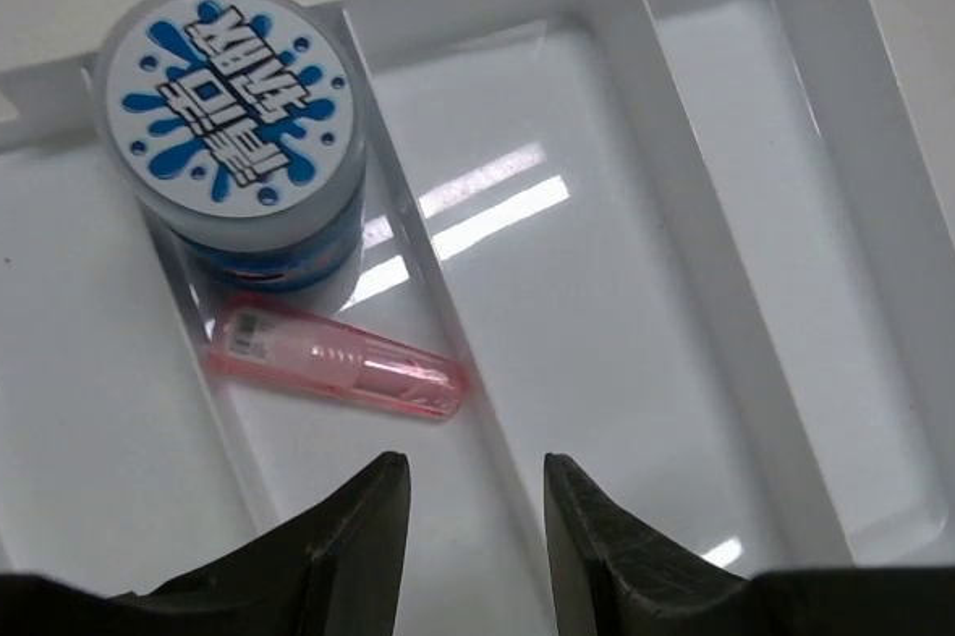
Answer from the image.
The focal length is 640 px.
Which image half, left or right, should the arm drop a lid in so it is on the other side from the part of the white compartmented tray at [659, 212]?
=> left
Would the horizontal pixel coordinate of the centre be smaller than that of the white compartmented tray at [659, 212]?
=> yes
